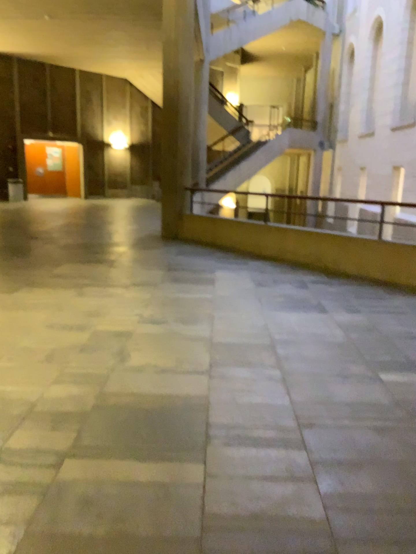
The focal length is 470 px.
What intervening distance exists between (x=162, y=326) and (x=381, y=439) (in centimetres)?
189

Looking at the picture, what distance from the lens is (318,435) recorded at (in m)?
2.21

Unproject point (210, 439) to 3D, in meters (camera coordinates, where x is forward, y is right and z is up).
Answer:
(2.14, 0.01, -0.78)

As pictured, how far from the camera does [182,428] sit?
7.31 feet

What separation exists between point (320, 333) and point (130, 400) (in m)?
1.76

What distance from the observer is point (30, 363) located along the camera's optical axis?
293 centimetres

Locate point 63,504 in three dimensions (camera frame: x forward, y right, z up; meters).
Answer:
(1.70, -0.53, -0.85)

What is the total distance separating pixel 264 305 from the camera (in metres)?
4.35

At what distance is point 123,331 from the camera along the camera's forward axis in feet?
11.5

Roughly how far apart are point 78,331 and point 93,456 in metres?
1.62

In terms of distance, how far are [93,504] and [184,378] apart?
1113mm

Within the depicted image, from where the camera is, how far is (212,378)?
9.10 ft

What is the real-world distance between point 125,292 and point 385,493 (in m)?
3.21

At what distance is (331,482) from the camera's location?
6.14 ft

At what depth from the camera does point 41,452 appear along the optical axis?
202 cm

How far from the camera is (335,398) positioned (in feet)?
8.48

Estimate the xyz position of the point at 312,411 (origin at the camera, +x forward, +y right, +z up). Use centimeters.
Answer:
(243, 55, -73)

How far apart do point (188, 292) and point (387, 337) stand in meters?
1.94
